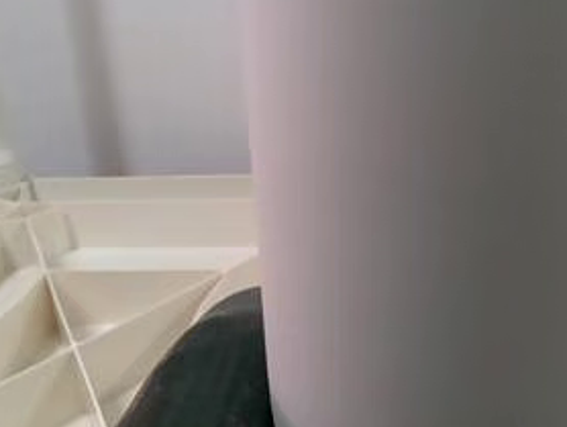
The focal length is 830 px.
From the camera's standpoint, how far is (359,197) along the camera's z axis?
5.4 cm

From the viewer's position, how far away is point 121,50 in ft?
2.07

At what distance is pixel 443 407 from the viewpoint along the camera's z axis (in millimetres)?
55

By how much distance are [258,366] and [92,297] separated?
377mm

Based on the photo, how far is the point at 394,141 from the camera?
5.2 cm

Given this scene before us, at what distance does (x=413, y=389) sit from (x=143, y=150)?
611 millimetres

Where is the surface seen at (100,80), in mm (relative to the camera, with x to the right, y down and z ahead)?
(-138, -101, 647)

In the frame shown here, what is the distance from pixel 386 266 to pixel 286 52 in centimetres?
1.6

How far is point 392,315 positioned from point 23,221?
0.51 metres

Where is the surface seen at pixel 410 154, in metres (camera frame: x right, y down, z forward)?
(0.008, -0.004, 0.052)

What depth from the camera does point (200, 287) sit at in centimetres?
40.7

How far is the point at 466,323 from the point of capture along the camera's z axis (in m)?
0.05

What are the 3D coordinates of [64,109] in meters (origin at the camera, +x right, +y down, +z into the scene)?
(-0.171, -0.082, 0.671)

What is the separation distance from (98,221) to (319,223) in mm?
510

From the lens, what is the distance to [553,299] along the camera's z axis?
52 mm

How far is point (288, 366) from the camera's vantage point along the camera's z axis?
62 mm

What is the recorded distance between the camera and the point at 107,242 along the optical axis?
547mm
